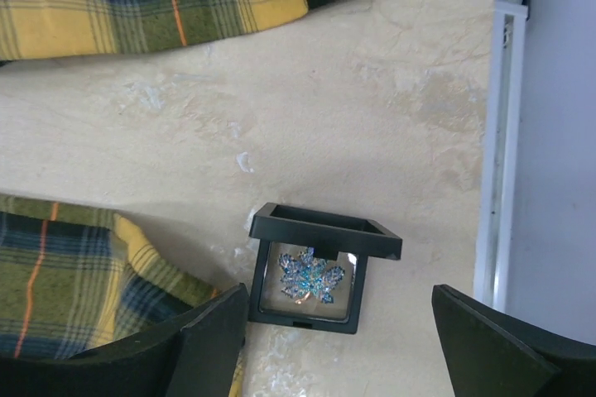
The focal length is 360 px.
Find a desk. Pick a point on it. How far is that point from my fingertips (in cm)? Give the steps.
Where the fingertips would meet: at (340, 291), depth ≈ 14.6 cm
Desk: at (361, 124), depth ≈ 24.9 cm
Forward = object depth - fingertip depth = 24.9 - 14.6 = 10.3 cm
Right of the fingertips ≈ 1.3 cm
Down from the fingertips ≈ -9.0 cm
Total distance = √(forward² + right² + down²) = √(10.3² + 1.3² + (-9.0)²) = 13.7 cm
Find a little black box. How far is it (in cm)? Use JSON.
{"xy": [324, 234], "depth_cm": 15.9}
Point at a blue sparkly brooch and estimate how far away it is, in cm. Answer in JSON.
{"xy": [311, 277], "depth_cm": 23.0}
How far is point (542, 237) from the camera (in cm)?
26.8
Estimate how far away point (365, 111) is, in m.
0.251
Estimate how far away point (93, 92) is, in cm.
22.3
